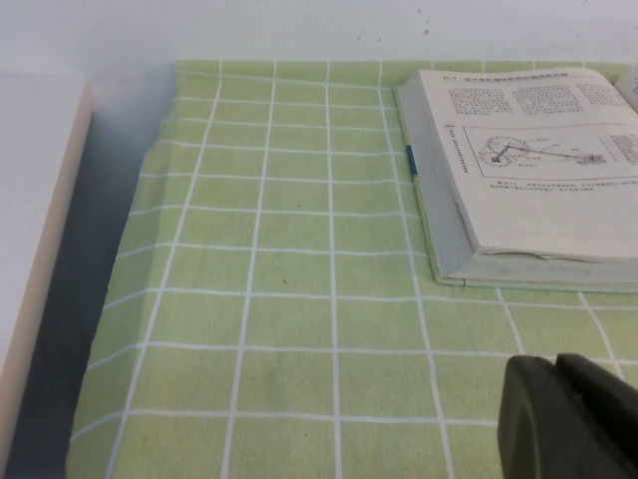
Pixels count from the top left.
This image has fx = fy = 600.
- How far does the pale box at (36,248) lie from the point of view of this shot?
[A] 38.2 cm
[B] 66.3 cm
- A
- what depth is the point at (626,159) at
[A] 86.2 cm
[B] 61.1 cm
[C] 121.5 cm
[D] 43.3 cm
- D
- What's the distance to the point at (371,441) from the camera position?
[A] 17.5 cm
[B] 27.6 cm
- B
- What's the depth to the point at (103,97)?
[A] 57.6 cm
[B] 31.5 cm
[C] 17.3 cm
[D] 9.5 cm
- A
